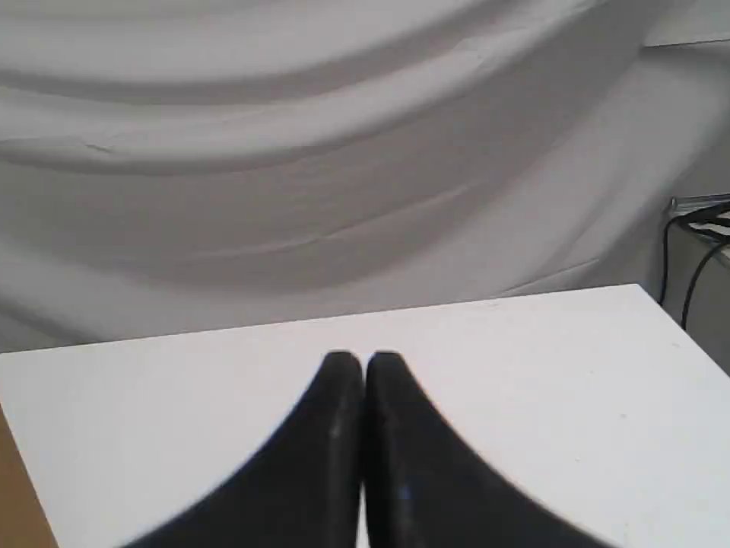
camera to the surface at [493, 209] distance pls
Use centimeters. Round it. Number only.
114

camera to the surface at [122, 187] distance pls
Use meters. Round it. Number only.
1.05

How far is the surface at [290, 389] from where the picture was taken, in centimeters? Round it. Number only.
59

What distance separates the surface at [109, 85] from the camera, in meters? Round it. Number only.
0.96

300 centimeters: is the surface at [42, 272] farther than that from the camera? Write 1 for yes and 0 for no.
0

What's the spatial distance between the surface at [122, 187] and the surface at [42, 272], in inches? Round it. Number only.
9

